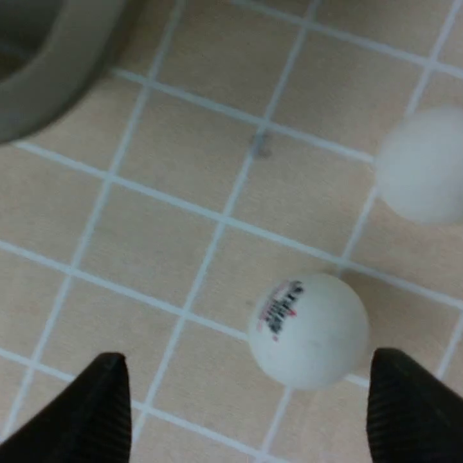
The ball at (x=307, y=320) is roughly 1.5 inches across.
